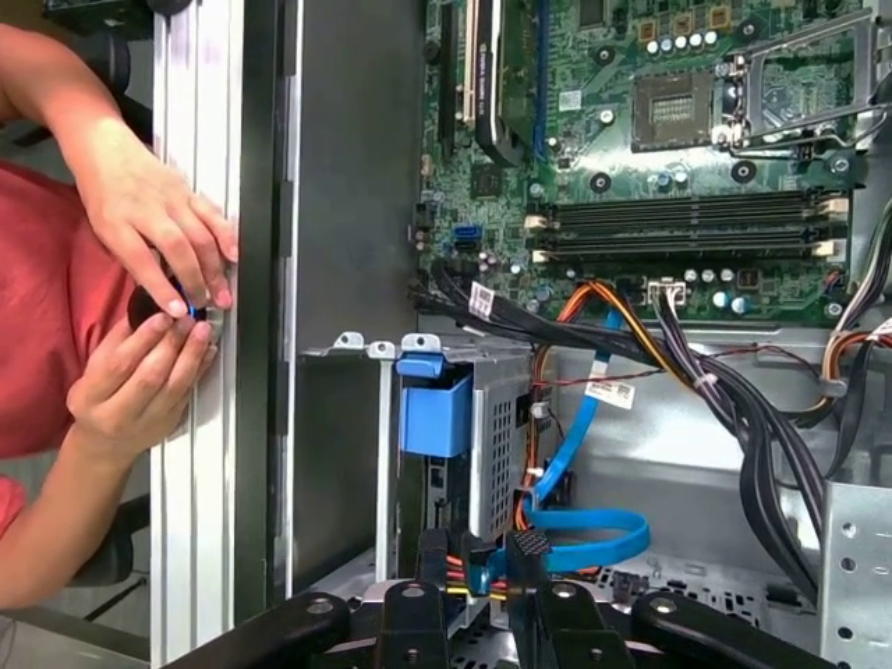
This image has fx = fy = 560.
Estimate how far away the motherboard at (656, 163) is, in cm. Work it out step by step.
True size ≈ 24.8 cm
Endpoints: (421, 163), (863, 163)
Apparent size = 863 − 421 = 442 px
Distance = focal length × true size ÷ apparent size = 560 × 24.8 ÷ 442 = 31.4 cm
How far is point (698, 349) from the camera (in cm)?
32.1
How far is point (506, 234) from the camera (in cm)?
35.2
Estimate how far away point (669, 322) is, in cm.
26.9
